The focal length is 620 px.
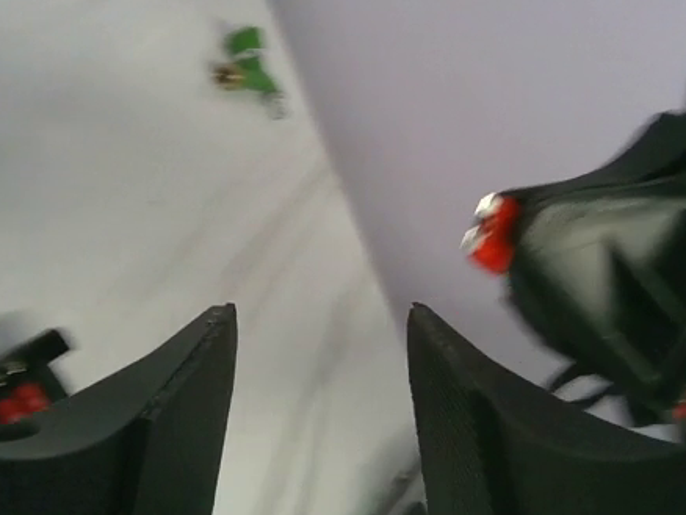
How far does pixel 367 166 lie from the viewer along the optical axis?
786 millimetres

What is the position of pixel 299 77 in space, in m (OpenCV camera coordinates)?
(-0.058, -0.239, 0.806)

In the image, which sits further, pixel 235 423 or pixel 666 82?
pixel 666 82

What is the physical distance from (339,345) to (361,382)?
0.047 metres

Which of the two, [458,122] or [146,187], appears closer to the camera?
[146,187]

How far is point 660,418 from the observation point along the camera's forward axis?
7.77 inches

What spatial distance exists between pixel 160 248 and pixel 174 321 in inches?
2.20

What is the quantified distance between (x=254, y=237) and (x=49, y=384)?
281mm

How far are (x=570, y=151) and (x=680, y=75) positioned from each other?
0.425ft

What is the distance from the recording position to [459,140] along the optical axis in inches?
29.07

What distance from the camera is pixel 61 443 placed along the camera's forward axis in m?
0.066

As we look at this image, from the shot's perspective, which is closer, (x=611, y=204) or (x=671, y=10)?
(x=611, y=204)

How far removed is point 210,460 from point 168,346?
0.077 feet

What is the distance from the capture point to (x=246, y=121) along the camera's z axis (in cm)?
62.8

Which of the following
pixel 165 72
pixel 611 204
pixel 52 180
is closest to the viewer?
pixel 611 204

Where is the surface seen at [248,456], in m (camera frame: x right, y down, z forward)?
(-0.068, 0.143, 0.442)

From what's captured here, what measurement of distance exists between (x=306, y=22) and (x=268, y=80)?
18.7cm

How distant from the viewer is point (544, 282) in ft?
0.561

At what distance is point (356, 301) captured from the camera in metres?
0.690

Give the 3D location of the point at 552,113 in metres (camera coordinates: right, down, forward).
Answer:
(0.236, -0.163, 0.694)

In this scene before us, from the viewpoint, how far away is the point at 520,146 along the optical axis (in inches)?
28.03

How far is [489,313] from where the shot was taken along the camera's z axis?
746 mm

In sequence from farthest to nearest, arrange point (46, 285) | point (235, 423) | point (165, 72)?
point (165, 72) > point (235, 423) > point (46, 285)
